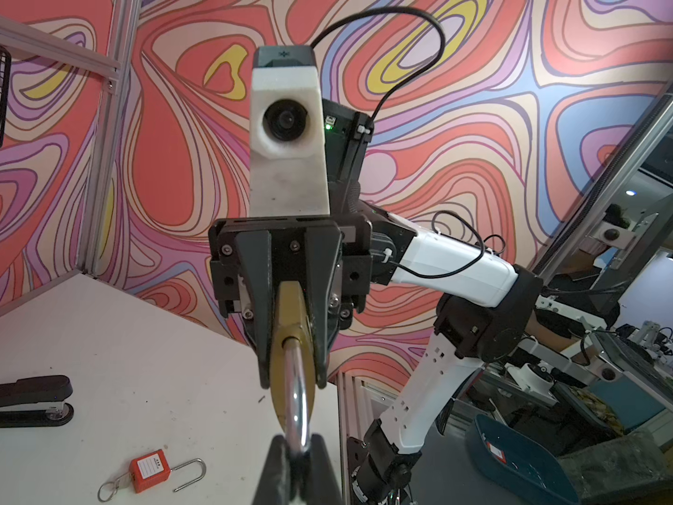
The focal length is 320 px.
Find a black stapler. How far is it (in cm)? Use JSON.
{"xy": [29, 401], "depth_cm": 44.8}
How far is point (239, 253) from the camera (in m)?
0.17
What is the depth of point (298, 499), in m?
0.07
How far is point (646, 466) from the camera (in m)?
1.78
